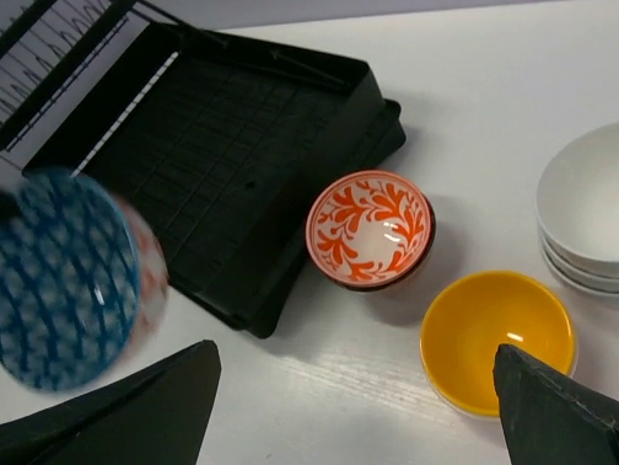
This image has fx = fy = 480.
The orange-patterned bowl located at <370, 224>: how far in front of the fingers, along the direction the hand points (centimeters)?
27.7 cm more.

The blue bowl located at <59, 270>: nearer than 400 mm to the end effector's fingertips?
Yes.

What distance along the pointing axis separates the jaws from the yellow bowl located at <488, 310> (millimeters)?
Approx. 159 mm.

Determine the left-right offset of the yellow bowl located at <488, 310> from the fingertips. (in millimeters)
I'd say 99 mm right.

